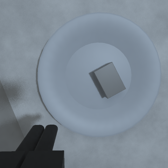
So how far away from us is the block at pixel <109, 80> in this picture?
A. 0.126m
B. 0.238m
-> B
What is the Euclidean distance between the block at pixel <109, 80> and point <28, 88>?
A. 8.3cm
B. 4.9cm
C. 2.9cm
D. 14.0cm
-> D
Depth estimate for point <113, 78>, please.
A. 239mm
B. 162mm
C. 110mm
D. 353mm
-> A
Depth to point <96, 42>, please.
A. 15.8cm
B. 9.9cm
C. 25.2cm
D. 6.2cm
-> C
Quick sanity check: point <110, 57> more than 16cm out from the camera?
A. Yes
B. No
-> A
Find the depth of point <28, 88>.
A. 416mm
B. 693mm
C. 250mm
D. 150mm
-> C
